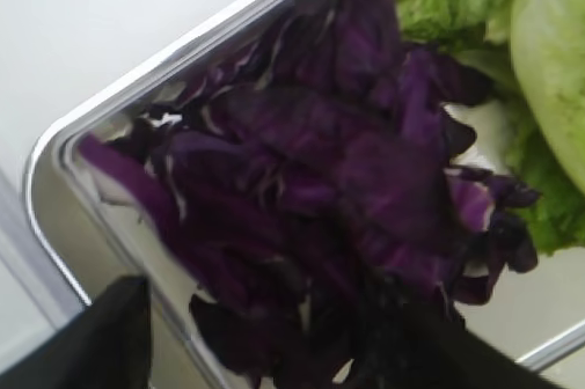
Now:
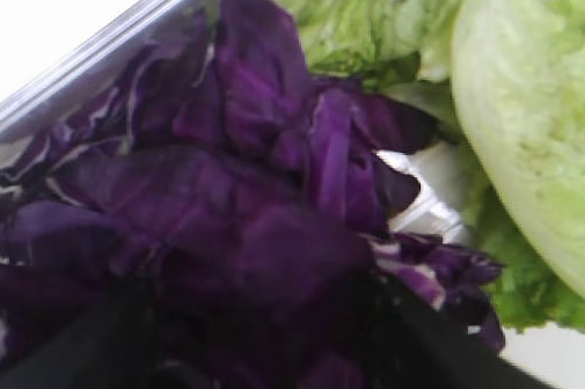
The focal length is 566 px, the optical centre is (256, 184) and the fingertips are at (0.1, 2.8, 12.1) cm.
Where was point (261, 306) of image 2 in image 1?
[357, 205]
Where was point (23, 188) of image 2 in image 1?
[182, 116]
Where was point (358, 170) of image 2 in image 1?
[431, 115]
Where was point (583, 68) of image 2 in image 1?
out of view
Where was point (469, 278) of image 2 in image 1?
[512, 202]
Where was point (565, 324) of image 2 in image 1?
out of view
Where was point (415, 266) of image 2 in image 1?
[474, 182]
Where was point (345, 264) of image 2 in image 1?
[422, 176]
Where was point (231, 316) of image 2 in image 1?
[333, 213]
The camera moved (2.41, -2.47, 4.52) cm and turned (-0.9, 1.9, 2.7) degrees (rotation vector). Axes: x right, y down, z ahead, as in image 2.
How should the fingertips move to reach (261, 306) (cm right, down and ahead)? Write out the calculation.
Match in image 1: (357, 205)
Lens distortion: small
With the camera's turn undone = (357, 205) rotated by (0.9, -1.9, -2.7) degrees = (338, 192)
Disparity in y = 192 - 306 = -114 px
Pixels from centre = 192 - 184 = 8 px
Depth = (focal length * move down - pixels from centre * move ahead) / disparity = (566 * (-2.47) - 8 * 4.52) / (-114) = (-1398.02 - 36.16) / (-114) = -1434.18 / (-114) = 12.6 cm
Right of the camera = (x - centre x) * depth / focal length = (261 - 256) * 12.6 / 566 = 0.1 cm
Down from the camera = (y - centre y) * depth / focal length = (306 - 184) * 12.6 / 566 = 2.7 cm
Offset = (right, down, depth) - fingertips = (0.1, 2.7, 12.6) - (0.1, 2.8, 12.1) = (0.0, -0.1, 0.5) cm
Between the fingers? yes
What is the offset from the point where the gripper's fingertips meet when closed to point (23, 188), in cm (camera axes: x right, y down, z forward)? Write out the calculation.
Match in image 1: (182, 116)
Lens distortion: small
With the camera's turn undone = (182, 116) rotated by (0.9, -1.9, -2.7) degrees = (159, 111)
Disparity in x = 159 - 23 = 136 px
Pixels from centre = 159 - 256 = -97 px
Depth = (focal length * move right - pixels from centre * move ahead) / disparity = (566 * 2.41 - (-97) * 4.52) / 136 = (1364.06 - (-438.44)) / 136 = 1802.5 / 136 = 13.3 cm
Right of the camera = (x - centre x) * depth / focal length = (23 - 256) * 13.3 / 566 = -5.5 cm
Down from the camera = (y - centre y) * depth / focal length = (188 - 184) * 13.3 / 566 = 0.1 cm
Offset = (right, down, depth) - fingertips = (-5.5, 0.1, 13.3) - (0.1, 2.8, 12.1) = (-5.6, -2.7, 1.2) cm
Between the fingers? no
